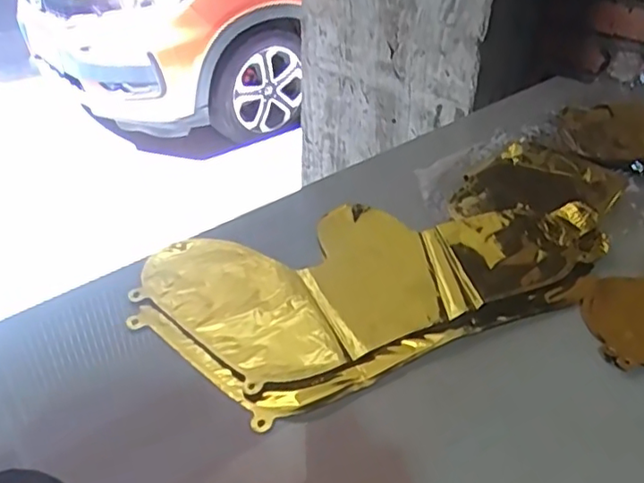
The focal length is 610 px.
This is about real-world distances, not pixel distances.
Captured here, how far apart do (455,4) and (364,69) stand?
1.027 ft

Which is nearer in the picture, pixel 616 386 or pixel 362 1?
pixel 616 386

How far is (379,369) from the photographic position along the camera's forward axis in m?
0.499

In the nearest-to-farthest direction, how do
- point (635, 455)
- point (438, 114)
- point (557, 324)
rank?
point (635, 455), point (557, 324), point (438, 114)

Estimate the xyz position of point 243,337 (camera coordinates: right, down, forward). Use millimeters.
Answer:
(-67, 82, 521)

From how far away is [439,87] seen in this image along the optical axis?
1.204 m

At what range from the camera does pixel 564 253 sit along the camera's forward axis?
596 mm

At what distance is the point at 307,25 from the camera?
1475 millimetres

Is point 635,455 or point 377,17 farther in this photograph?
point 377,17

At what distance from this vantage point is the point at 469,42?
3.636 ft

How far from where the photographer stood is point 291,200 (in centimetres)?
71.1

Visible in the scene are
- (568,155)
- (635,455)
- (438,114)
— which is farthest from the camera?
(438,114)

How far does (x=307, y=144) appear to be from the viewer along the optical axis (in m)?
1.559

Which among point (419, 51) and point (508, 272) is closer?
point (508, 272)

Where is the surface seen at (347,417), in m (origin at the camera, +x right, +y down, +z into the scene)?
(0.019, 0.131, 0.456)

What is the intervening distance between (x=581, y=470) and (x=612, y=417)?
2.30 inches

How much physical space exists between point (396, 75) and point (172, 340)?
94.7cm

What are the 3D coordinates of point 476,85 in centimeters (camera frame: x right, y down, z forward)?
(28.4, -28.7, 113.0)

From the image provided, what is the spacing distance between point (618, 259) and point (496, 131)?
0.266 m

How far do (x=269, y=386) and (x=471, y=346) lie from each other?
0.571 feet

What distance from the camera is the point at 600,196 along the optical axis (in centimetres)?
69.6

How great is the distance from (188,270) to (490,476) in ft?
1.070

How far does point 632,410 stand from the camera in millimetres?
472
